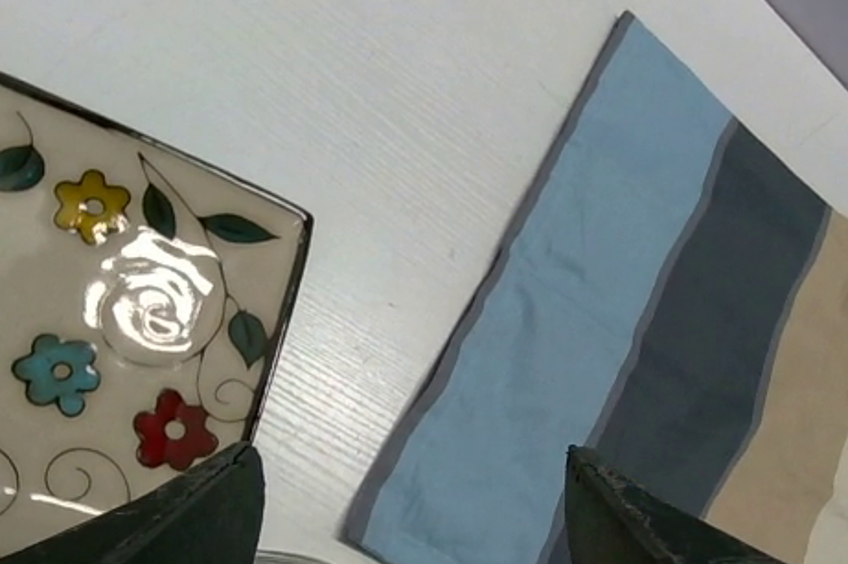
Q: How far is the plate located at (80, 291) from the end effector fingertips? Use inches.
A: My estimate: 10.0in.
